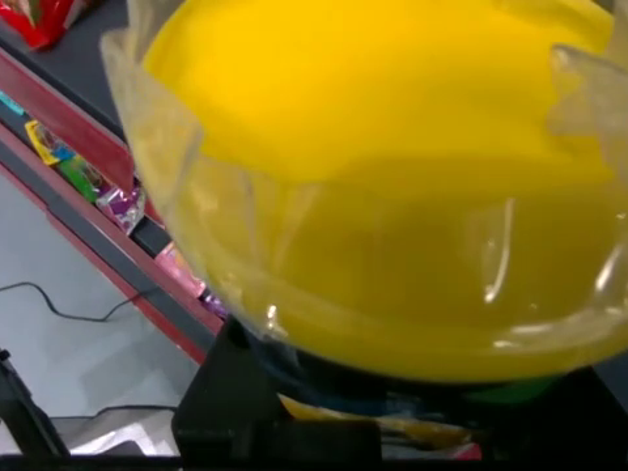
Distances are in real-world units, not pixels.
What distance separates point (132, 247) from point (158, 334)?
495mm

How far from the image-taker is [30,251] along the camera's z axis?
132.9 centimetres

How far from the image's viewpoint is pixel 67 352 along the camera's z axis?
1.202 metres

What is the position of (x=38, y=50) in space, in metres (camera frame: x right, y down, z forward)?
(-0.245, -0.166, 0.401)

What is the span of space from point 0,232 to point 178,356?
701 millimetres

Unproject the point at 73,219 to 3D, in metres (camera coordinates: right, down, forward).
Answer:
(-0.686, -0.047, 1.282)

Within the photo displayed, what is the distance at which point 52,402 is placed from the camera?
1.153 metres

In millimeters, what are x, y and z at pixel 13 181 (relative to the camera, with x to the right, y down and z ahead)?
(-908, -165, 1367)

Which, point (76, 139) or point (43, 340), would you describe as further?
point (43, 340)

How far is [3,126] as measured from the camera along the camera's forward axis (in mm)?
918

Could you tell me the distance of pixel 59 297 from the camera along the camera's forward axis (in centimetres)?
126.4

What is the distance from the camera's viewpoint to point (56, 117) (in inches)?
15.05

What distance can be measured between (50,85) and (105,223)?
0.462 meters

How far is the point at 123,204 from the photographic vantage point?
2.633 feet

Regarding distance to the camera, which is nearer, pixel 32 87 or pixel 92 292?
pixel 32 87

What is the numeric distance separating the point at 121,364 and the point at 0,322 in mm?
377

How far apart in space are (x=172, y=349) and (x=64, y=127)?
907mm

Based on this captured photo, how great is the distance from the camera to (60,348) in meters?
1.209

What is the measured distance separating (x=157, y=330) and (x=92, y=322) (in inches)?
7.48

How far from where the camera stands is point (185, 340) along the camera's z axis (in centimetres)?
110.0
